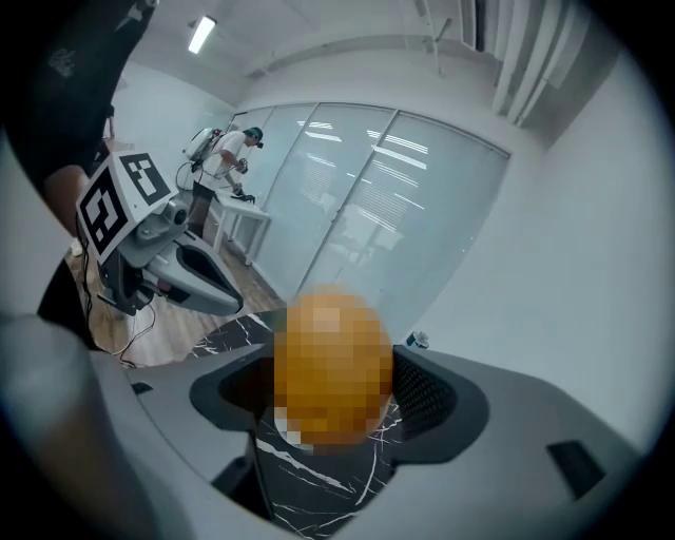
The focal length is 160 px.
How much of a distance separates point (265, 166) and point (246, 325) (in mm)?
2404

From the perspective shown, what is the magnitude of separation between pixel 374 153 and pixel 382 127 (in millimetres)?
328

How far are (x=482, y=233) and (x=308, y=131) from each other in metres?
2.191

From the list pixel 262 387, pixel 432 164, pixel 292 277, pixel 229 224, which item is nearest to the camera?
pixel 262 387

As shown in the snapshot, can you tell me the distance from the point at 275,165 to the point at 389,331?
2441 millimetres

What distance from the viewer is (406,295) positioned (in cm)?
122.0

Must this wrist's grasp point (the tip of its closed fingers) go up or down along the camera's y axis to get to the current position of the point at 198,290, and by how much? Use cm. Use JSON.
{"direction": "up", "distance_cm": 3.2}

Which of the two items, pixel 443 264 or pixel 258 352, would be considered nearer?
pixel 258 352

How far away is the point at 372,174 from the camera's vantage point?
51.92 inches

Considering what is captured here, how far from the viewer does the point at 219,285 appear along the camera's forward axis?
16.0 cm

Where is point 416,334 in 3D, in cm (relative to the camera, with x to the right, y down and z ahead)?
(25.7, 21.7, 46.2)

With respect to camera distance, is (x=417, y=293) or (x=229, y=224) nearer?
(x=417, y=293)

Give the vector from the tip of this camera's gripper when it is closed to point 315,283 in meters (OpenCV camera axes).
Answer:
(-0.209, 0.105, 1.533)

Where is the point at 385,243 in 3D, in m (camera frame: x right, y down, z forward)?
(0.411, -0.210, 1.294)

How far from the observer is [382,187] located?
128.8 centimetres

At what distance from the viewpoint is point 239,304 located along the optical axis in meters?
0.161

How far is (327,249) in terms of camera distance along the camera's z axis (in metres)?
1.561

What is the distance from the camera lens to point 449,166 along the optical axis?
1.007 metres

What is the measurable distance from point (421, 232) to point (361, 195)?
63.0cm

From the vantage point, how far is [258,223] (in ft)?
6.309

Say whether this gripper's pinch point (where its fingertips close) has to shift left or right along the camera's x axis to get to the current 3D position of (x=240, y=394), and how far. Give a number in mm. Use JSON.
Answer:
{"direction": "left", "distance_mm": 32}

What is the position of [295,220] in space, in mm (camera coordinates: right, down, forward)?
(-463, -536, 1738)

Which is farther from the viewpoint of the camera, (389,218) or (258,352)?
(389,218)

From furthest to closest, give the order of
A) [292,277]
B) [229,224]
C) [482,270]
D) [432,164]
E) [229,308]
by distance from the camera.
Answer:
[229,224], [292,277], [432,164], [482,270], [229,308]

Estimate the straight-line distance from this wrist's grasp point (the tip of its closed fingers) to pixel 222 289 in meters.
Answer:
0.126

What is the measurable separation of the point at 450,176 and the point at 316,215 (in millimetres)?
1284

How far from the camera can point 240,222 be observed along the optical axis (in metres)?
2.190
